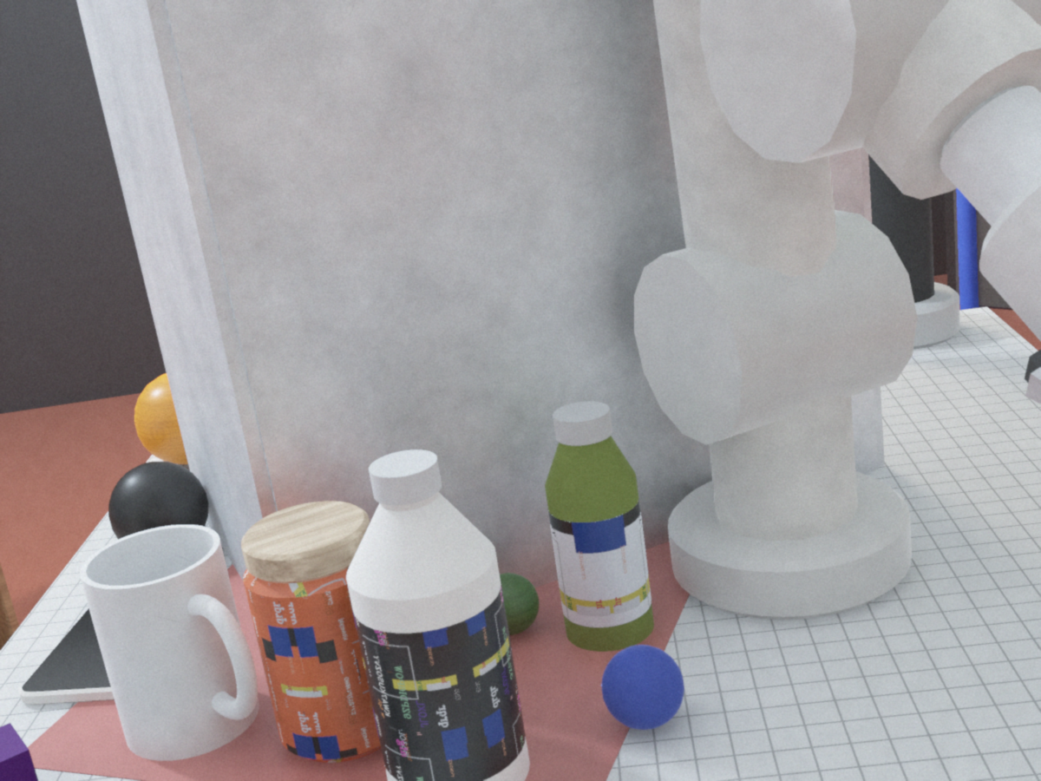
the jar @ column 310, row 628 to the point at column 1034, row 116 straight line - 15.0 inches
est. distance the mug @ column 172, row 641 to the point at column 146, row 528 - 9.4 inches
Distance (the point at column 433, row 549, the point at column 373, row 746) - 5.4 inches
